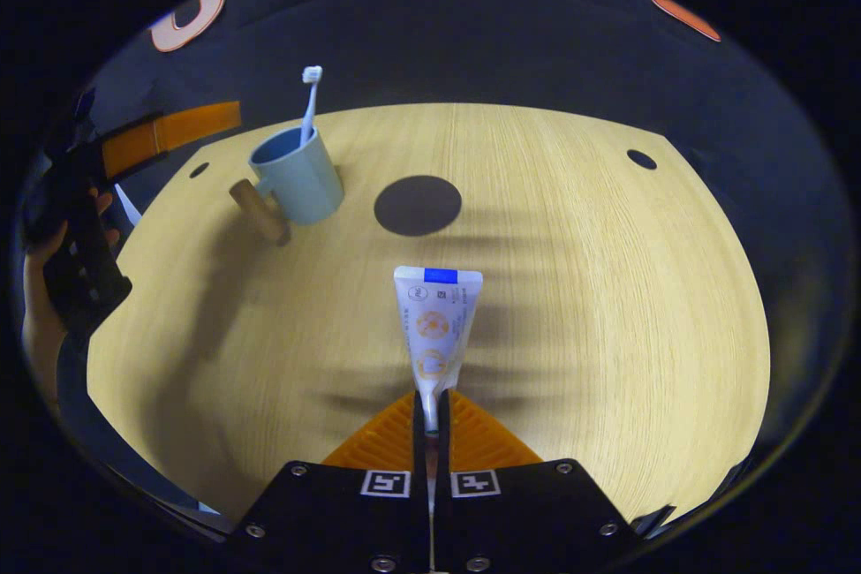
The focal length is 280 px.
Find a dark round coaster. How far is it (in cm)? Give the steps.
Position in the image: (419, 205)
Edge pixels: (374, 205), (461, 205)
Apparent span = 461 - 374 = 87 px
True span ~ 9.8 cm
Depth = focal length * true span / apparent span = 280 * 9.8 / 87 = 31.5 cm
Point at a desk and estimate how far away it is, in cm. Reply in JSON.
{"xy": [610, 304], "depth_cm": 21.9}
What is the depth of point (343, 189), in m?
0.325
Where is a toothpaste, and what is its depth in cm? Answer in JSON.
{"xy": [435, 326], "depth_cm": 14.0}
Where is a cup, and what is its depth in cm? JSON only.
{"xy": [299, 176], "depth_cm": 24.8}
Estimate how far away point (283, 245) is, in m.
0.297
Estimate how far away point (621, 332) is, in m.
0.204
